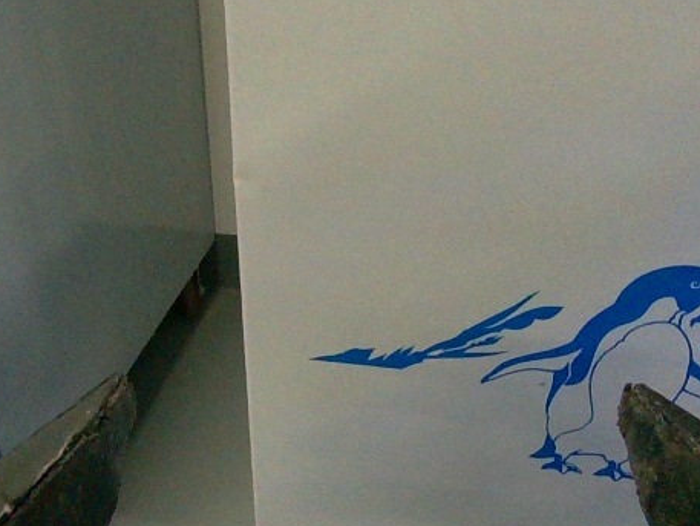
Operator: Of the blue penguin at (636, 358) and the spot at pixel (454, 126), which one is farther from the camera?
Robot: the blue penguin at (636, 358)
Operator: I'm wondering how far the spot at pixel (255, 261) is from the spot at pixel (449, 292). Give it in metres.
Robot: 0.092 metres
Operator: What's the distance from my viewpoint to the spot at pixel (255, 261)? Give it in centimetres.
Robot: 28.8 centimetres
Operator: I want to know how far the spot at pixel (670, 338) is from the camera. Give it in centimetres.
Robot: 28.1 centimetres
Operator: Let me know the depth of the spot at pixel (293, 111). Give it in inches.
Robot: 9.6 inches
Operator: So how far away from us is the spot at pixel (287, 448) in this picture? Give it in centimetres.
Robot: 34.8 centimetres
